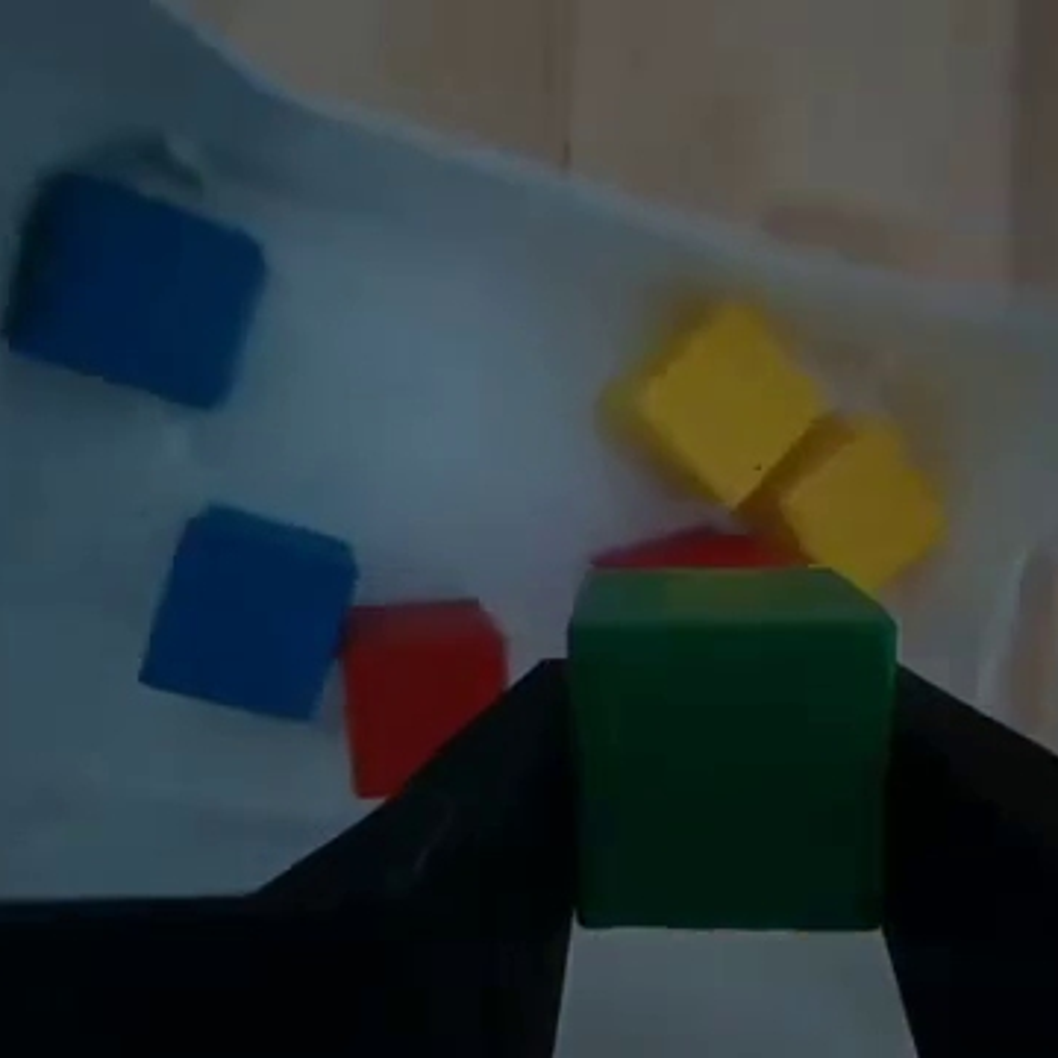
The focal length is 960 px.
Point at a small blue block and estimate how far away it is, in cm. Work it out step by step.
Pixel: (257, 589)
Edges: (165, 590), (338, 638)
Span in the image = √((338 - 165)² + (638 - 590)²) = 180 px
Real span ≈ 3.0 cm
Depth = focal length × real span / span in the image = 960 × 3.0 / 180 = 16.0 cm
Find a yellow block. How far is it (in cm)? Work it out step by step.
Pixel: (721, 407)
Edges: (670, 344), (769, 469)
Span in the image = √((769 - 670)² + (469 - 344)²) = 159 px
Real span ≈ 3.0 cm
Depth = focal length × real span / span in the image = 960 × 3.0 / 159 = 18.1 cm
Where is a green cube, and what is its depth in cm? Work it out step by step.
Pixel: (727, 659)
Edges: (577, 749), (886, 749)
Span in the image = 886 - 577 = 309 px
Real span ≈ 2.7 cm
Depth = focal length × real span / span in the image = 960 × 2.7 / 309 = 8.4 cm
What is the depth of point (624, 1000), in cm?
23.0
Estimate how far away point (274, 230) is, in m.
0.183
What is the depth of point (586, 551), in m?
0.210
